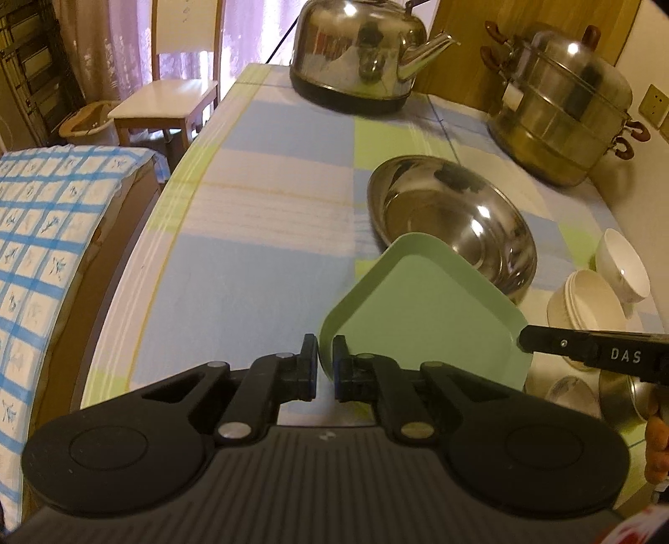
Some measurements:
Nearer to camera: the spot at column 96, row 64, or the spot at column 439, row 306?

the spot at column 439, row 306

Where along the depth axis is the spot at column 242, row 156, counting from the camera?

36.3 centimeters

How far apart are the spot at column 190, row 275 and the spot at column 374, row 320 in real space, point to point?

16.9 centimeters

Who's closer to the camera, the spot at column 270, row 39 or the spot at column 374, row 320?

the spot at column 374, row 320

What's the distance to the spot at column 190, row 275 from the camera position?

26.0 centimeters

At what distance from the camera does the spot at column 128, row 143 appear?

115.9 centimeters

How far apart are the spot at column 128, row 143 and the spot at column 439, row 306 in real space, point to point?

150.7 centimeters

